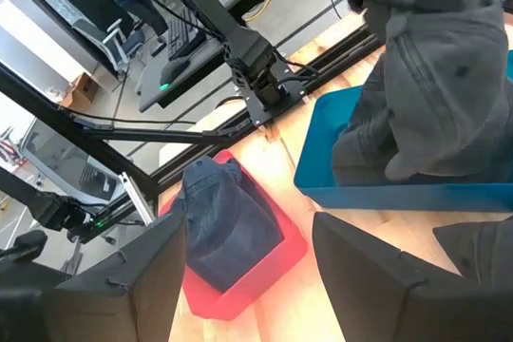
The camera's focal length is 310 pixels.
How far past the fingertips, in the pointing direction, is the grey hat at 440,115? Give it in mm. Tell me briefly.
Approx. 161 millimetres.

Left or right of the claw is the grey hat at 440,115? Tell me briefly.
From what I can see, right.

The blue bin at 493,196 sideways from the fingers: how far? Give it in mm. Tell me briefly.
Probably 256 millimetres to the right.

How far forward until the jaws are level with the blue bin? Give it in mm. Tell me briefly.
Around 180 millimetres forward.

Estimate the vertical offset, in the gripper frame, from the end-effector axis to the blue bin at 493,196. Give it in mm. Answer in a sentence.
Move the gripper 71 millimetres down.

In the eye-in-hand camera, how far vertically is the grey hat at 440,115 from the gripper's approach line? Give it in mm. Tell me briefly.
12 millimetres up in the tool frame.

